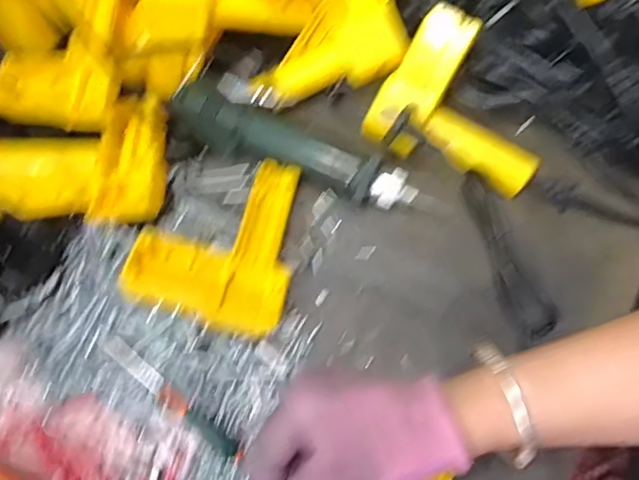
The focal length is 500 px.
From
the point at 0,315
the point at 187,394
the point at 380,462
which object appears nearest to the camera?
the point at 380,462

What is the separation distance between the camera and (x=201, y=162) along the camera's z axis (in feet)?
1.492

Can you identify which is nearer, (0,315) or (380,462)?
(380,462)

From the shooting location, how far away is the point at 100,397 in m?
0.374

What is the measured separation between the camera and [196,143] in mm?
442

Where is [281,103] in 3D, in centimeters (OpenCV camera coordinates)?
(-3.3, -11.8, 43.1)

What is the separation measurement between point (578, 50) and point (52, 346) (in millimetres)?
497

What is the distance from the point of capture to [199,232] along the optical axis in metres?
0.423

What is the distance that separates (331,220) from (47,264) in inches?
9.78

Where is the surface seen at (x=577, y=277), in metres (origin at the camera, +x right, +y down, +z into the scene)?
(0.215, 0.031, 0.416)

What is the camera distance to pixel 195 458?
365mm

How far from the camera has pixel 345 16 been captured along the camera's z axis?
413 mm

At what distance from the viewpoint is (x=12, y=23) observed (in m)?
0.433

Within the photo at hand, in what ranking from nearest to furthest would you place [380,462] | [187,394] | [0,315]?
[380,462]
[187,394]
[0,315]

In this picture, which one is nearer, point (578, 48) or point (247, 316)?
point (247, 316)

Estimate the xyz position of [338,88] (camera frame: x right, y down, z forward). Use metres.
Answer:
(0.017, -0.142, 0.467)

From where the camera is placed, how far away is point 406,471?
26.1cm

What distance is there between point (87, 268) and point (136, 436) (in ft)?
0.450

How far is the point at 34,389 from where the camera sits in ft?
1.238

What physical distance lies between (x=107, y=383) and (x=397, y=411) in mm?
227

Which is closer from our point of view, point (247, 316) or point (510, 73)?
point (247, 316)

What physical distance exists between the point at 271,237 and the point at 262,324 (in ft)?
0.245

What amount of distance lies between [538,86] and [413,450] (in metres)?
0.321
